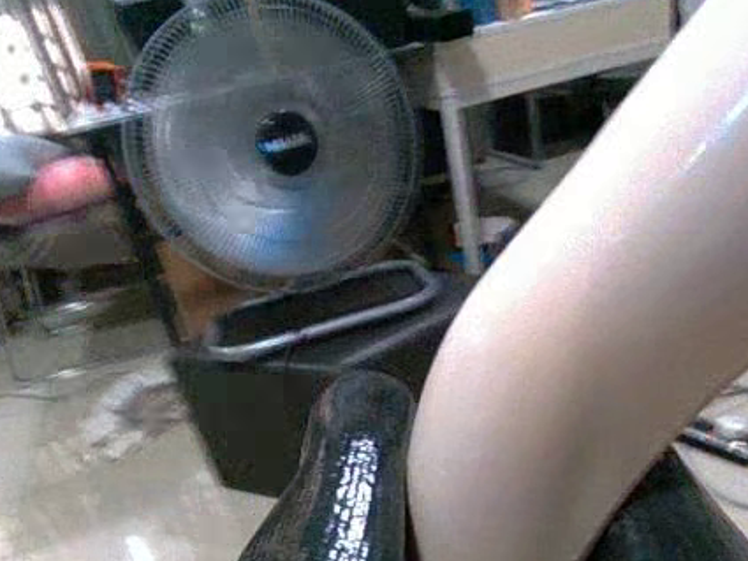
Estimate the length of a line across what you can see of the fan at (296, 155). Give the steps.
Actual size ≈ 42.5 cm
Edges: (140, 203), (413, 121)
Size in the image = √((413 − 140)² + (203 − 121)²) = 285 px
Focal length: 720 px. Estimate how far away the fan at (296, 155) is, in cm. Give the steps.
Depth = focal length × actual size ÷ size in the image = 720 × 42.5 ÷ 285 = 107.4 cm
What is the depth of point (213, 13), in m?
0.985
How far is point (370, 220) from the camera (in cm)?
111.8
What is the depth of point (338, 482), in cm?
6.4
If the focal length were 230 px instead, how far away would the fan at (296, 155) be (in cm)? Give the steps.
Depth = focal length × actual size ÷ size in the image = 230 × 42.5 ÷ 285 = 34.3 cm
